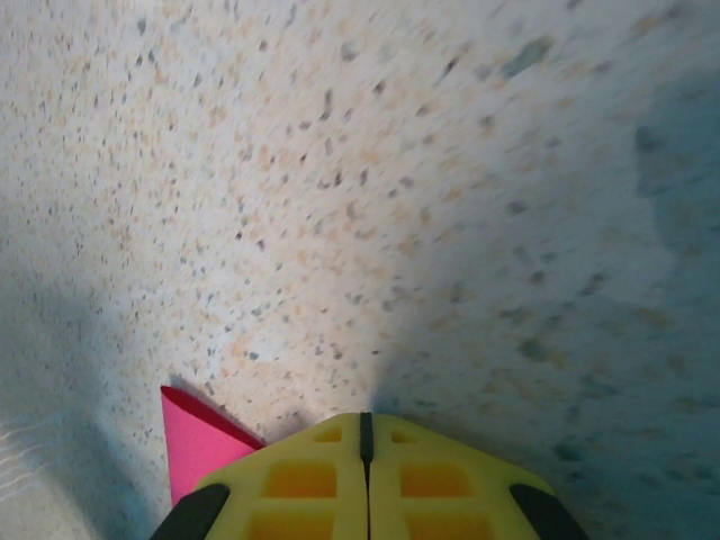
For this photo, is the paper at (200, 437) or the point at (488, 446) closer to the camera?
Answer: The point at (488, 446) is closer.
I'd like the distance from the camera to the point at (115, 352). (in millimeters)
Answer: About 175 millimeters.
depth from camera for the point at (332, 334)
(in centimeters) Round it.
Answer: Estimated at 10 centimeters.
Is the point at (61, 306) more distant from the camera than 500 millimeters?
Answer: No
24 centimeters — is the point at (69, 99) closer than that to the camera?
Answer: Yes
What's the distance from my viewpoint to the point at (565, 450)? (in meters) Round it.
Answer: The depth is 0.07 meters.
